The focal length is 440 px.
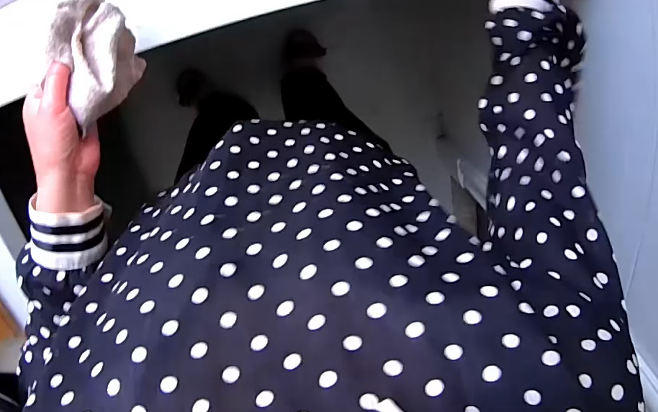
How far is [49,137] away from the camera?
0.289 metres

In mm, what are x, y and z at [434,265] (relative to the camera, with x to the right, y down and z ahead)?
(64, 37, 264)

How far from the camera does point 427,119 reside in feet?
4.467

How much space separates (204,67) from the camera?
1205mm

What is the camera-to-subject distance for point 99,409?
0.193 m

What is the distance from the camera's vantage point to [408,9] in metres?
1.141

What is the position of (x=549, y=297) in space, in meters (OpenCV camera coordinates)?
(0.137, 0.059, 0.246)

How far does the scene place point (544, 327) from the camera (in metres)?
0.222

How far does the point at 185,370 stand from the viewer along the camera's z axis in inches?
8.37

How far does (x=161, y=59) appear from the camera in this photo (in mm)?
1269

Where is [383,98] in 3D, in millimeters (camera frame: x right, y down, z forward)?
(170, -325, 1320)

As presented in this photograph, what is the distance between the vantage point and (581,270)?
0.259 m
